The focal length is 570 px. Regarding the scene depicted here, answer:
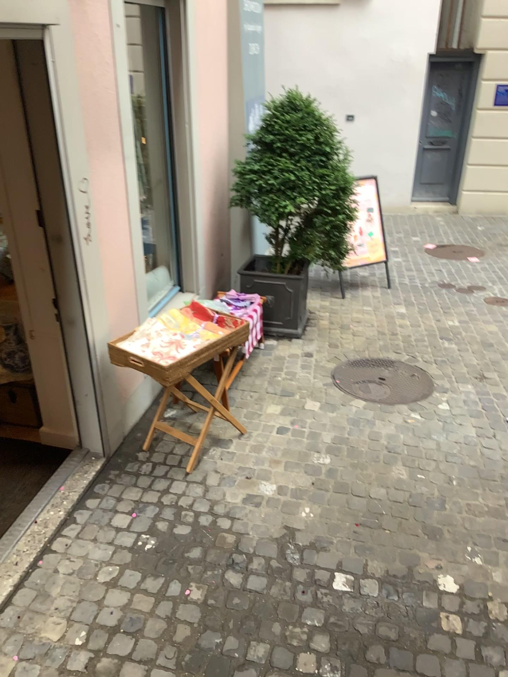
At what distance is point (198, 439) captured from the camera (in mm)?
3188

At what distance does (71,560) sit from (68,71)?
2163mm

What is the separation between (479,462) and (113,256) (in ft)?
7.71

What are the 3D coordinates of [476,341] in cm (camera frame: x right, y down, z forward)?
(193, 9, 488)

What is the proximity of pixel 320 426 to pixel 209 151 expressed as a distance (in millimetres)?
2234

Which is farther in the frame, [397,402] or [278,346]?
[278,346]

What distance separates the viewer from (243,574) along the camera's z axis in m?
2.55

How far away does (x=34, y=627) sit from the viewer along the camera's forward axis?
2307 millimetres

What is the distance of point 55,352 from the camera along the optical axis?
320 centimetres

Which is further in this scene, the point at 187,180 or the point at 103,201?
the point at 187,180

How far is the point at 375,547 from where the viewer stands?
106 inches

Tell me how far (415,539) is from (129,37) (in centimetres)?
282

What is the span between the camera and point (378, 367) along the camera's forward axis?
436 cm

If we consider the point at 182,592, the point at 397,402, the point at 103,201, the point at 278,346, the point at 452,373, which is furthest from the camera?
the point at 278,346

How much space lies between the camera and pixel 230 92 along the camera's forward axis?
4.62m

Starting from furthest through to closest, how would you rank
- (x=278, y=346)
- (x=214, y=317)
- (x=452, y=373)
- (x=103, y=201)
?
(x=278, y=346), (x=452, y=373), (x=214, y=317), (x=103, y=201)

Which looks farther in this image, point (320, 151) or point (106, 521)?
point (320, 151)

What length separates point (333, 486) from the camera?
3.08 meters

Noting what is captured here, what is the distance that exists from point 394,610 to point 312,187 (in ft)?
9.60

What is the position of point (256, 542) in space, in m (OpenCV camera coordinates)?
(0.02, 1.02, 2.72)

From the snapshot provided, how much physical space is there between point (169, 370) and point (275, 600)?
3.79 feet

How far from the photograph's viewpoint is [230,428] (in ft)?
11.5

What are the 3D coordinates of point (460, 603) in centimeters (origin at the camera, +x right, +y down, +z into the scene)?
(89, 116, 242)
